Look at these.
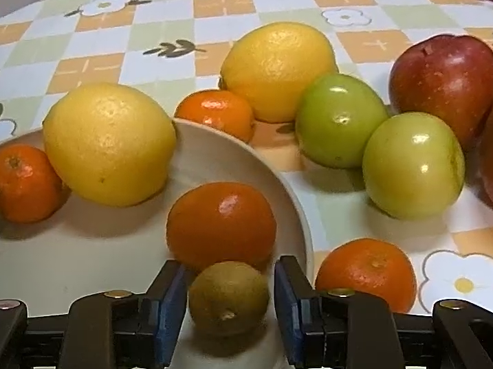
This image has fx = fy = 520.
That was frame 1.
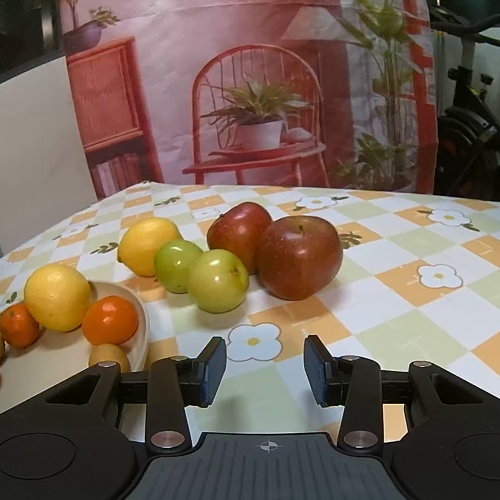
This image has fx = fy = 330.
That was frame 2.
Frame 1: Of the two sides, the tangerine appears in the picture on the right.
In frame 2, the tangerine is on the left.
